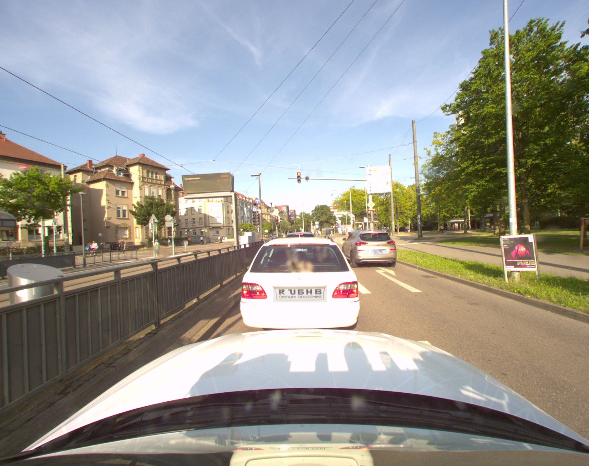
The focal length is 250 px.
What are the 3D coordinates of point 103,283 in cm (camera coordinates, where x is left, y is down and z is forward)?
(203, 53, 276)

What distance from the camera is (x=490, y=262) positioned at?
29.2 ft

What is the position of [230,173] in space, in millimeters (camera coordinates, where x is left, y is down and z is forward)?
(2156, -1965, 8638)

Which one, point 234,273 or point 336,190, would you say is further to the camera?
point 336,190

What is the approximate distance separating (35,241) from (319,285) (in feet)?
155

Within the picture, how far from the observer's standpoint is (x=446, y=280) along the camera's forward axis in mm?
7827

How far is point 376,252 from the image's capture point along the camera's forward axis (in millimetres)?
10489

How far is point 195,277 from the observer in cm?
511

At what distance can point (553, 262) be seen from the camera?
8.35 metres

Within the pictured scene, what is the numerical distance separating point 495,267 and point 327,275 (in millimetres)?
7655

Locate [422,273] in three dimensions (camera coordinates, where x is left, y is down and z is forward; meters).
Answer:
(-4.61, 1.45, 9.05)

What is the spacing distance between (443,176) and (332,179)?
36.2 feet

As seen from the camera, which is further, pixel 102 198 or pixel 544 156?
pixel 102 198

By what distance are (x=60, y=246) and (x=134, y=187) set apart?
50.8 ft

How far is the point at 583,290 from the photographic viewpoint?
5.13 metres

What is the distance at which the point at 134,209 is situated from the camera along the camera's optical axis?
159 ft

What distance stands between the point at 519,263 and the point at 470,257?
17.3 feet

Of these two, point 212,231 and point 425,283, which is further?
point 212,231

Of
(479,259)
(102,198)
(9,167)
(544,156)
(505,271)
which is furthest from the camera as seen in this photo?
(102,198)

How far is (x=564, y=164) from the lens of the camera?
12236 mm

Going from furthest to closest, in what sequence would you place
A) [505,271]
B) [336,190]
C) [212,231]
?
[212,231] > [336,190] > [505,271]

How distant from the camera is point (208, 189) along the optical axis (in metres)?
8.72

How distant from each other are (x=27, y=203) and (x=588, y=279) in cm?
4269
